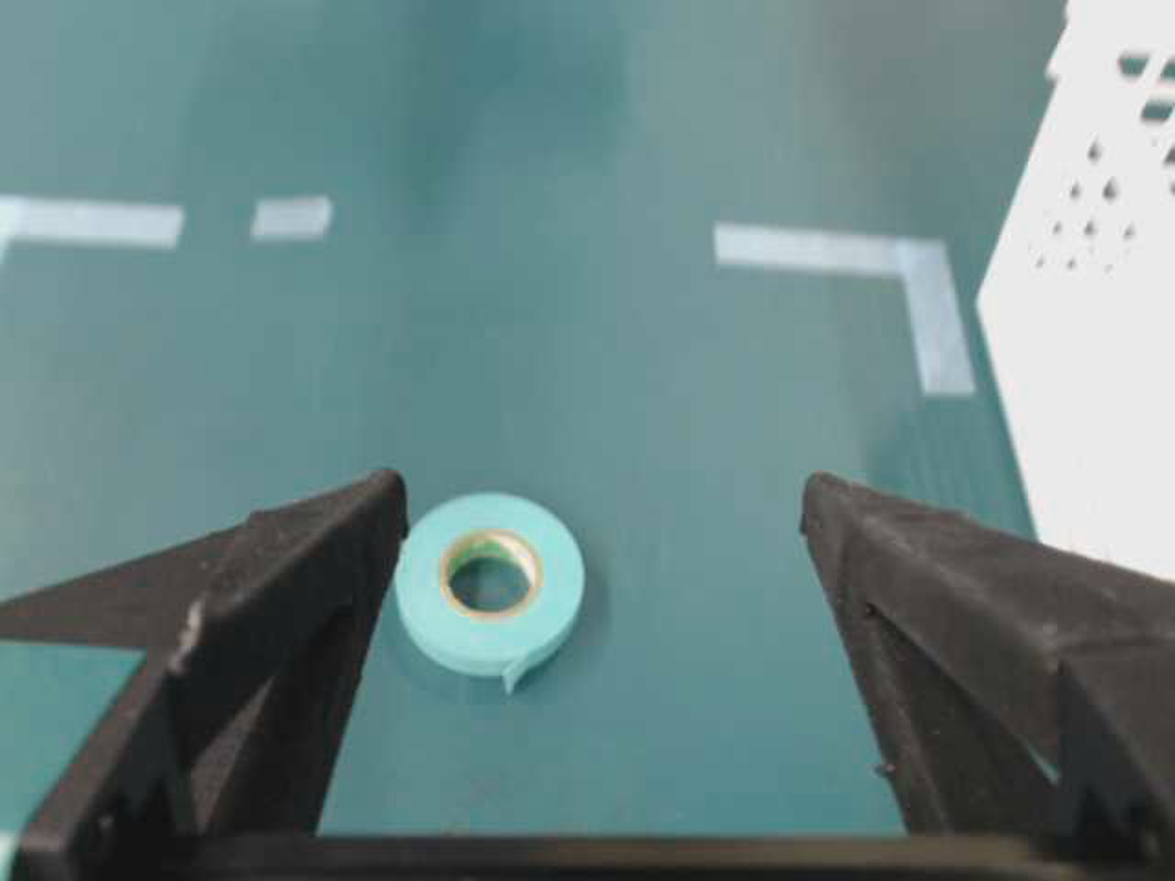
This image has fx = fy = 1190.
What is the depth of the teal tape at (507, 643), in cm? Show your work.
Actual span ~ 5.5 cm
Edge pixels: (447, 667), (529, 503)
Apparent span = sqrt((529 - 447)**2 + (667 - 503)**2) = 183 px
Distance = focal length * actual span / apparent span = 1190 * 5.5 / 183 = 35.8 cm
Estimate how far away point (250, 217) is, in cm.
42.9
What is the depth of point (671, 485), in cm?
37.5
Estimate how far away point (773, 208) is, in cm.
45.3
